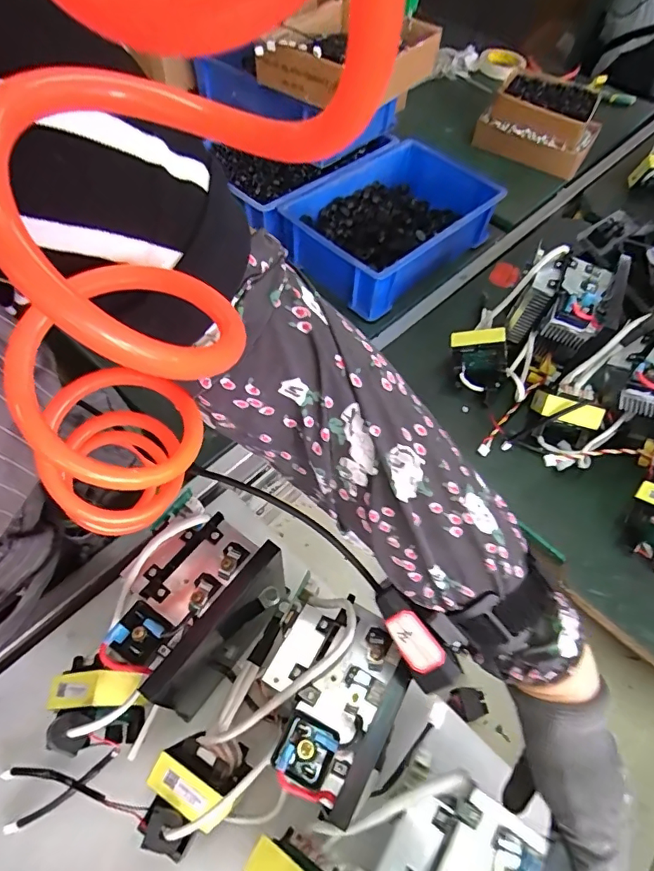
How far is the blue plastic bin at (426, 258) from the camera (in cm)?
75.5
